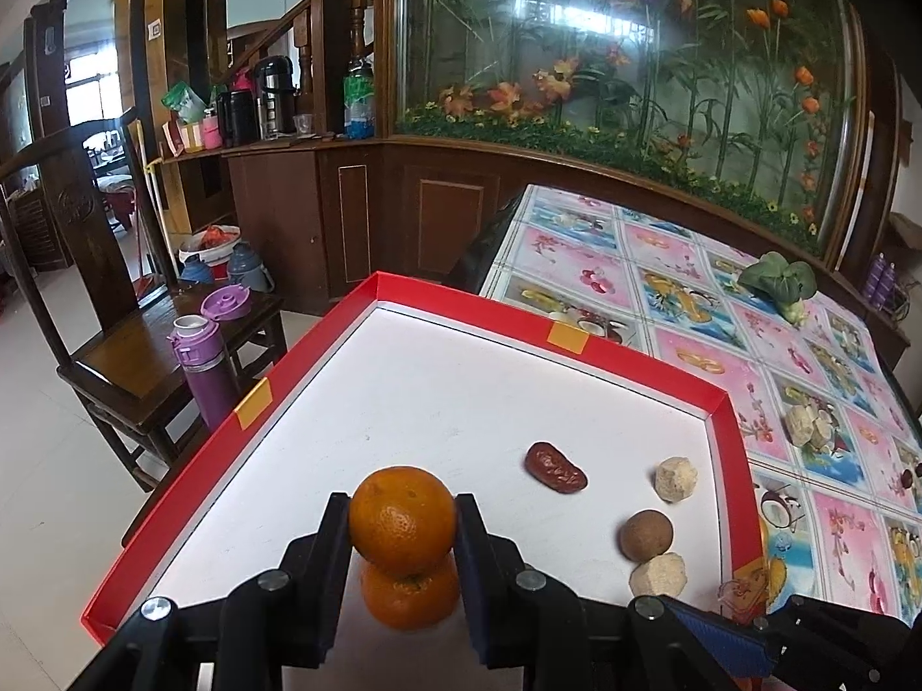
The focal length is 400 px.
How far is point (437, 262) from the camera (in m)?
1.444
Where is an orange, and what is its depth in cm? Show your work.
Location: (400, 511)
Edges: (361, 484), (444, 555)
Span in the image = sqrt((444 - 361)^2 + (555 - 484)^2) = 109 px
Actual span: about 3.0 cm
Depth = focal length * actual span / span in the image = 400 * 3.0 / 109 = 11.0 cm
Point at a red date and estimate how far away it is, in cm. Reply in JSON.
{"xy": [545, 461], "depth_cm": 17.2}
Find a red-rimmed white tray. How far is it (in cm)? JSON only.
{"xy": [447, 382], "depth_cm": 22.5}
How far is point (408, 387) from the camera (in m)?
0.219
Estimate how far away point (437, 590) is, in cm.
11.5
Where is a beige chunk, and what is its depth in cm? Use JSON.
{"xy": [674, 476], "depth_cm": 16.4}
